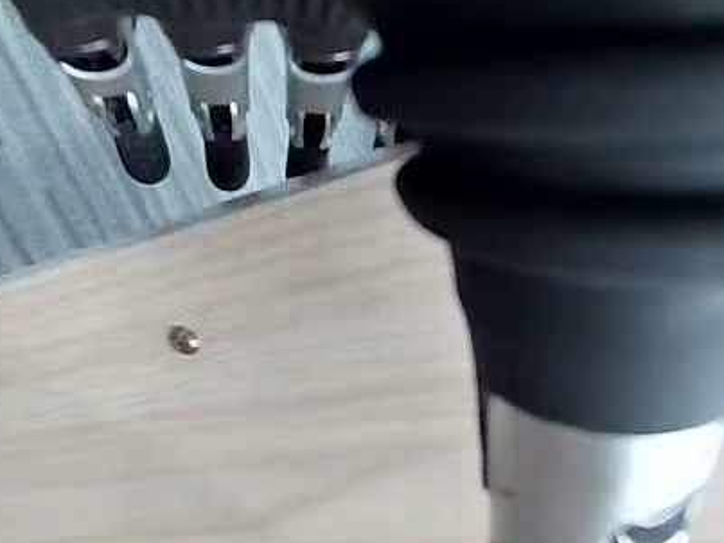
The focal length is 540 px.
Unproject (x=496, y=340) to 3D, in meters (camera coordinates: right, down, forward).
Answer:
(0.015, 0.008, 0.064)

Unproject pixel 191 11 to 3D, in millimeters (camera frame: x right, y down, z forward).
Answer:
(-22, -33, 69)

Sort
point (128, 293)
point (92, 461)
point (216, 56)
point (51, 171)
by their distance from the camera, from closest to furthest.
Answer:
point (216, 56) < point (128, 293) < point (92, 461) < point (51, 171)

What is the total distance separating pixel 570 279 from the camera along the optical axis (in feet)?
0.178

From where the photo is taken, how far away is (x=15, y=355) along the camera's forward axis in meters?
0.175

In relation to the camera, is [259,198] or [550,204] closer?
[550,204]

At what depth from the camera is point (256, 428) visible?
0.514 ft

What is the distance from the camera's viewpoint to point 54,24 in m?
0.079

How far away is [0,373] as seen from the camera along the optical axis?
179mm

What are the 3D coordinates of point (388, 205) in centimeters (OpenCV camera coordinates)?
(0.6, -1.5, 12.5)

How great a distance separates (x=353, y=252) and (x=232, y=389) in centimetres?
5.8

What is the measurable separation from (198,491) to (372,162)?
0.121m

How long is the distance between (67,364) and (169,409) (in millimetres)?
40

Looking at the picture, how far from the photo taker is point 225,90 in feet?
0.475

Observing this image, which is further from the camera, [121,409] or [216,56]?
[121,409]

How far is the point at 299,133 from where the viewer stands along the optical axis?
18.2cm

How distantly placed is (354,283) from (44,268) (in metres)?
0.104

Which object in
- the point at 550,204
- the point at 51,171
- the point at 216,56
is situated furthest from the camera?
the point at 51,171

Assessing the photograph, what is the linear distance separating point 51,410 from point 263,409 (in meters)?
0.084

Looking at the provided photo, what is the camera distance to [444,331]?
0.130 meters

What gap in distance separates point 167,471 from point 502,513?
13.2 centimetres

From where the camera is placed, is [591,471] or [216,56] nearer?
[591,471]

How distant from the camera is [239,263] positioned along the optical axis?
141 millimetres
